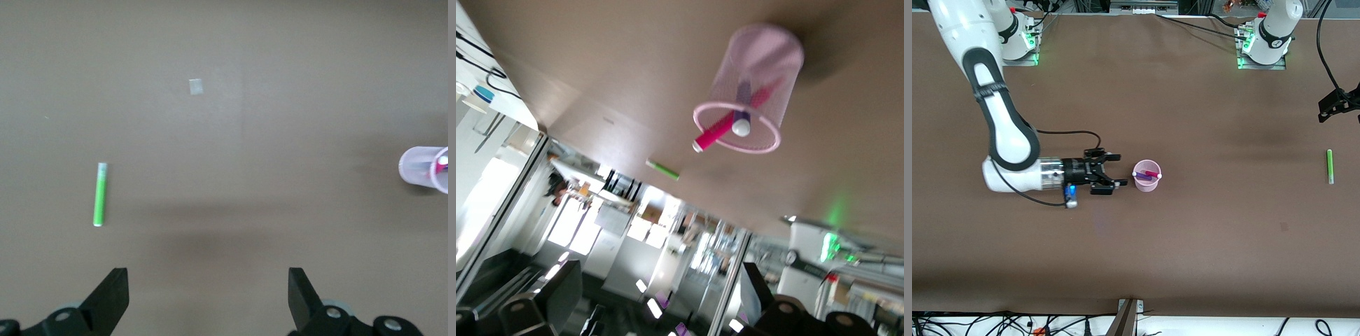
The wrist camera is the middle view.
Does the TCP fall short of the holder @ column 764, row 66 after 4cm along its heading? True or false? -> True
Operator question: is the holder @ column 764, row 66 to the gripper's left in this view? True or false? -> False
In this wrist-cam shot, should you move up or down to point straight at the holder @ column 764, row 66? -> Up
